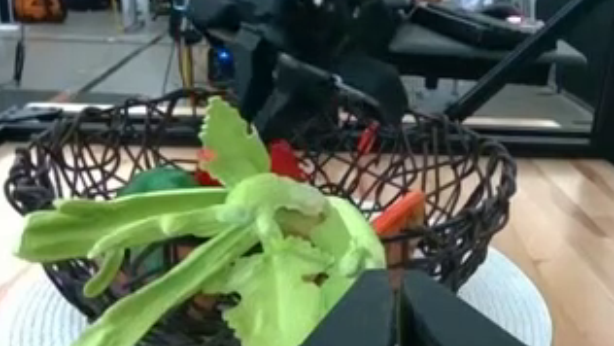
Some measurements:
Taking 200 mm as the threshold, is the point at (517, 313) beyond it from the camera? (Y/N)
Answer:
Y
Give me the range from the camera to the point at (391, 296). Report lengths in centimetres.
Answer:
Around 9 cm
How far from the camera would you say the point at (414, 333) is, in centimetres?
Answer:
Around 9 cm
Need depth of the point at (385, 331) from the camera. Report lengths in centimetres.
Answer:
Around 8 cm
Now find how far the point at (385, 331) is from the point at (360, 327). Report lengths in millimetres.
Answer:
Around 3 mm
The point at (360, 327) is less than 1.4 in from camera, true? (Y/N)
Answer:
N
